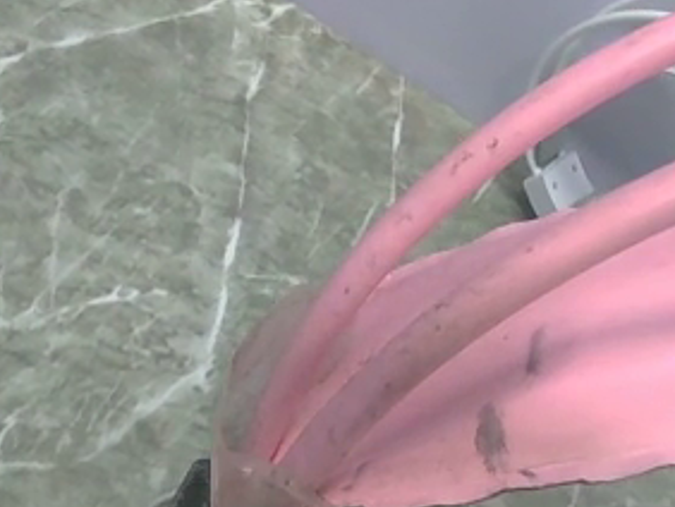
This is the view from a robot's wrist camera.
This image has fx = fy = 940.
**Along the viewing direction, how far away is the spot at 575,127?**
Around 633 millimetres.

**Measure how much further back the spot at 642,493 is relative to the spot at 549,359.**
Around 494 millimetres.

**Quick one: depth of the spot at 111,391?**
Around 429 millimetres.

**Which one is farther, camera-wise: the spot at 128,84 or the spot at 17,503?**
The spot at 128,84.

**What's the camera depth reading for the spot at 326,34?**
Around 610 millimetres.

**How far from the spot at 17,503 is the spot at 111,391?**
Around 69 millimetres.

